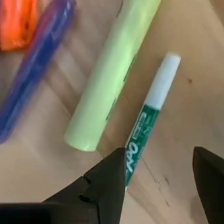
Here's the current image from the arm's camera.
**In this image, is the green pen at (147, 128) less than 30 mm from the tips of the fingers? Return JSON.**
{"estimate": true}

